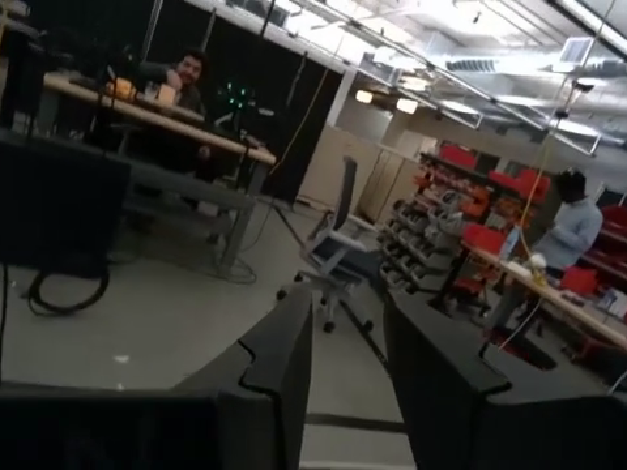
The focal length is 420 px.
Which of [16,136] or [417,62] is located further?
[417,62]

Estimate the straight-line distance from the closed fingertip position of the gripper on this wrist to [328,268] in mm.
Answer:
2499

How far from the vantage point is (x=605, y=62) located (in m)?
4.140

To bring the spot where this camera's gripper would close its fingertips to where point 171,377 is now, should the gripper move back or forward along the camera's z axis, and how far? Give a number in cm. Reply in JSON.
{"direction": "forward", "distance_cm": 158.0}

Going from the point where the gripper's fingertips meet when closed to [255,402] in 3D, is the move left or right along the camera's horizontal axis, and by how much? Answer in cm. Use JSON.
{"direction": "left", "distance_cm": 1.7}

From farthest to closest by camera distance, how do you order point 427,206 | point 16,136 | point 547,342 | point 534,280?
1. point 547,342
2. point 427,206
3. point 534,280
4. point 16,136

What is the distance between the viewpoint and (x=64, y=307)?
1.796 meters

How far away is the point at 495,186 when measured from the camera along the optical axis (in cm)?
323.4

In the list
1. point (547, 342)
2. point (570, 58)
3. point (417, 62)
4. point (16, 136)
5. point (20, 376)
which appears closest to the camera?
point (20, 376)

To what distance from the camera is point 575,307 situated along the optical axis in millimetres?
2253

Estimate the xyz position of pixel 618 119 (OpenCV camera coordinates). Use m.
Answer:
(3.387, -1.285, 4.666)

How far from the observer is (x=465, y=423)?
0.062 metres

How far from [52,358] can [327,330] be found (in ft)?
5.269

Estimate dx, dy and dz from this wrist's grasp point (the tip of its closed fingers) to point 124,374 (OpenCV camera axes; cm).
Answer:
(-73.2, 51.2, 149.2)

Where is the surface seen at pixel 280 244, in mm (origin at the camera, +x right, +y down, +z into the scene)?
(-297, 87, 3767)

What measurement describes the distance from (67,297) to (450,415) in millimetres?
2144

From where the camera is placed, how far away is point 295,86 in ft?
14.097

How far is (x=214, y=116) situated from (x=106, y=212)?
1169 millimetres

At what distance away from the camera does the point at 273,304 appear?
269.8 centimetres

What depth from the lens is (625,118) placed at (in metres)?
4.636

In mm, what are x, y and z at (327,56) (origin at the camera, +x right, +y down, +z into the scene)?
(153, -2014, 4780)

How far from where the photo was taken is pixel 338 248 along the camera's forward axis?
256.8cm

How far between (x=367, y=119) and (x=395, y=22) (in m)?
1.096

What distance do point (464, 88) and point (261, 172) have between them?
3.376m

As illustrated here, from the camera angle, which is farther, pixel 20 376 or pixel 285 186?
pixel 285 186

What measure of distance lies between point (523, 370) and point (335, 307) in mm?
2896
